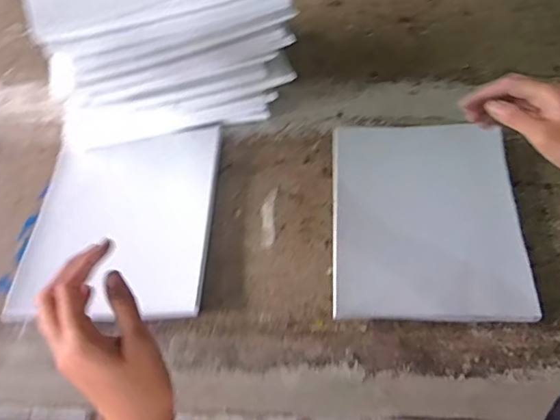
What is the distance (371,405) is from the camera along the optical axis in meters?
0.484

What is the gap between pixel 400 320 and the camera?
0.527 m

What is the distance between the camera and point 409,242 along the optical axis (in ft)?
1.853

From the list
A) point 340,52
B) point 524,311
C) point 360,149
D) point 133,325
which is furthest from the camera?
point 340,52

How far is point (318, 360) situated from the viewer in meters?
0.517

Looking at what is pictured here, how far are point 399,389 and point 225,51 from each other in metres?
0.448

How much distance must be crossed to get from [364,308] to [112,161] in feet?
1.293

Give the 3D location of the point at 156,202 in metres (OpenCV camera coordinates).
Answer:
(-0.164, -0.010, 0.645)

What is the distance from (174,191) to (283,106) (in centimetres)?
20.5

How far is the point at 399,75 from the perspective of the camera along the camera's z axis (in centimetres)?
73.1

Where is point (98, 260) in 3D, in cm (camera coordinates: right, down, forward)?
(-12.7, 3.5, 34.4)

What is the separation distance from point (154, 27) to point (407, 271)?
404 millimetres

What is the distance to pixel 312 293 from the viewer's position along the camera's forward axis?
21.83 inches

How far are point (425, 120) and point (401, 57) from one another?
0.441ft

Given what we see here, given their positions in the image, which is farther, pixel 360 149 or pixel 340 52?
pixel 340 52

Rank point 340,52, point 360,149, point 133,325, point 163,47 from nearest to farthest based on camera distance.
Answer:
point 133,325 < point 163,47 < point 360,149 < point 340,52

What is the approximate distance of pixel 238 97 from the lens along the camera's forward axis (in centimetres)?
65.9

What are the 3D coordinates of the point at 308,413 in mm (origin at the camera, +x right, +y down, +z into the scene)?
(29, 207, 486)

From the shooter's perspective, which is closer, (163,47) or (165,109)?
(163,47)

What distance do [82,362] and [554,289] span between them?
48.6 cm

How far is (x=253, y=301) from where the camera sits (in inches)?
22.13

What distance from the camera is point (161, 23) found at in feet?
1.827

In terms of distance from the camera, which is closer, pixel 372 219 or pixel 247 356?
pixel 247 356
